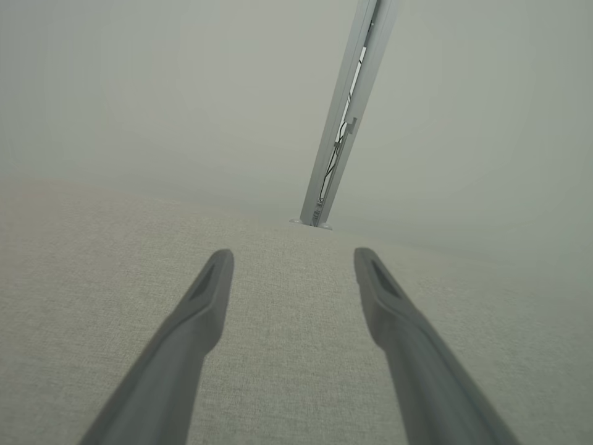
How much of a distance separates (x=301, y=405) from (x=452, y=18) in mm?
670

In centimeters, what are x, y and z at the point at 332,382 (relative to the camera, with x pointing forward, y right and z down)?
(21.9, 2.6, 11.4)

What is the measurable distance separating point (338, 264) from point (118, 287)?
0.738ft

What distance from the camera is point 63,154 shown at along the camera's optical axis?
25.87 inches

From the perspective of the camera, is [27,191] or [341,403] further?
[27,191]

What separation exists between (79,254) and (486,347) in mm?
392

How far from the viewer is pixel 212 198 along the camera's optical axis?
28.07 inches

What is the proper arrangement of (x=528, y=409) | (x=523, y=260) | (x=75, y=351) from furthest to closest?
(x=523, y=260), (x=528, y=409), (x=75, y=351)

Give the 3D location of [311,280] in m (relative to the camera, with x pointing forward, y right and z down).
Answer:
(0.317, 0.015, 0.061)

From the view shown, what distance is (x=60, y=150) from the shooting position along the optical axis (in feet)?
2.14

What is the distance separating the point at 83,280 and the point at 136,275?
40 mm

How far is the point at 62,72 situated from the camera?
1.883ft

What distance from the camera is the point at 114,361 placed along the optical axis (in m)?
0.20

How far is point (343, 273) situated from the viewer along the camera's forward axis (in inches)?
13.57

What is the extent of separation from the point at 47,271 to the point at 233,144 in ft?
1.50

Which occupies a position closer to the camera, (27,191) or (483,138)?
(27,191)

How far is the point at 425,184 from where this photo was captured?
70.2 centimetres

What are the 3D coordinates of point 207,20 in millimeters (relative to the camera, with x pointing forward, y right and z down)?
(538, -161, -367)

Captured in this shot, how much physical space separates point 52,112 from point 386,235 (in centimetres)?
79.7

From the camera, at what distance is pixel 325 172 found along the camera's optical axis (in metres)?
0.69

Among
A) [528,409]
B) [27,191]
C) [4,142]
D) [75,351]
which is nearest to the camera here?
[75,351]

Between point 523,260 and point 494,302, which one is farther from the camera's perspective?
point 523,260

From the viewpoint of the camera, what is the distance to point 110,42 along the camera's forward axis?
0.55 meters
